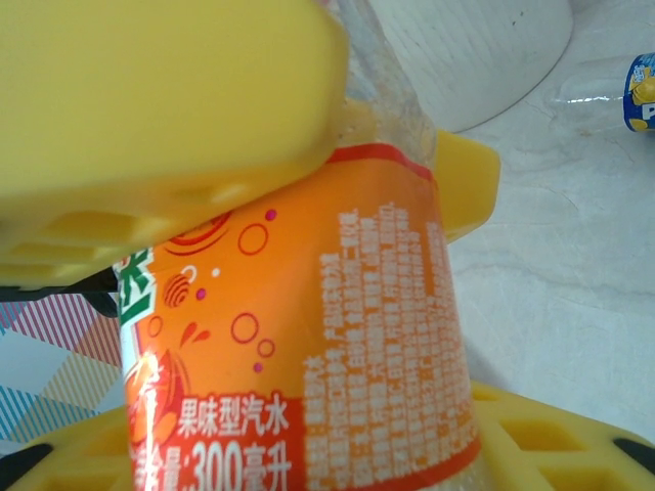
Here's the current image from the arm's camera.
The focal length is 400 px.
For this photo, is pixel (485, 403) or pixel (587, 109) closer to the camera? Pixel (485, 403)
the depth at pixel (350, 467)? Approximately 4.5 centimetres
Which is farther out, pixel (464, 210) or pixel (560, 374)? Pixel (560, 374)
Depth reading at pixel (388, 322)? Approximately 5.0 centimetres
